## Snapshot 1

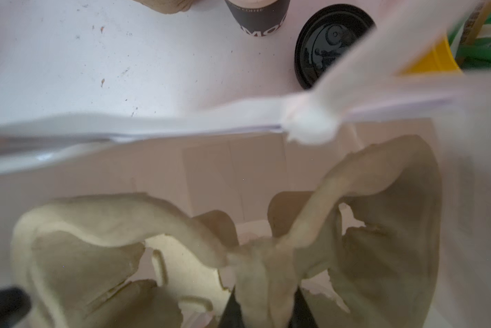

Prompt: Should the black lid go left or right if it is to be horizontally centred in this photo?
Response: Left

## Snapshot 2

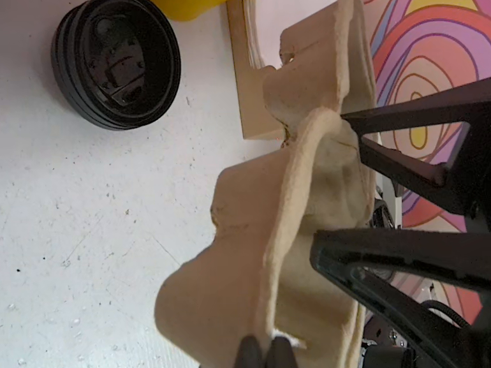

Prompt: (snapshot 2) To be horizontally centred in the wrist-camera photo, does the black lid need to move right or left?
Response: Right

